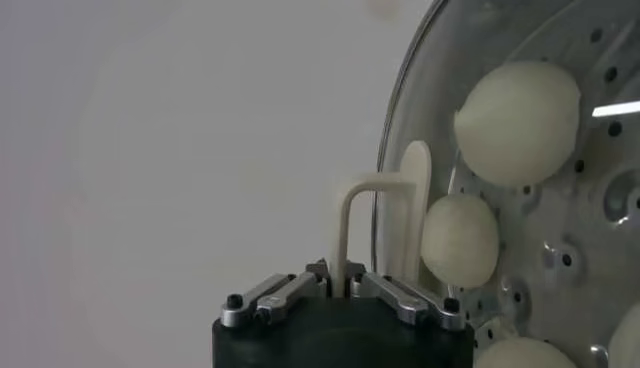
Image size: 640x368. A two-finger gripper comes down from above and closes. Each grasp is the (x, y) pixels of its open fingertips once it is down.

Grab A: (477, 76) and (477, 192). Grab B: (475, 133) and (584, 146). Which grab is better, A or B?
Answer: B

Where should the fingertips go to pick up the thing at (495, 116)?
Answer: [[506, 197], [530, 51]]

